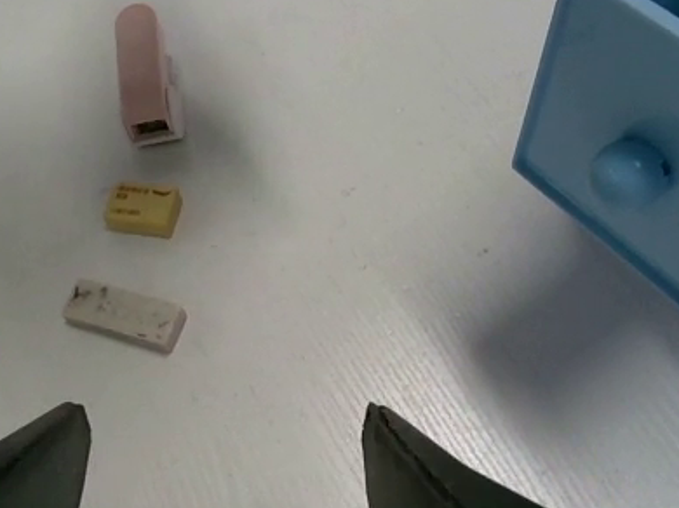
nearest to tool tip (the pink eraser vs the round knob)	the round knob
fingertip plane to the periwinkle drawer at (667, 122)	62 mm
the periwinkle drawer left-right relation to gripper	right
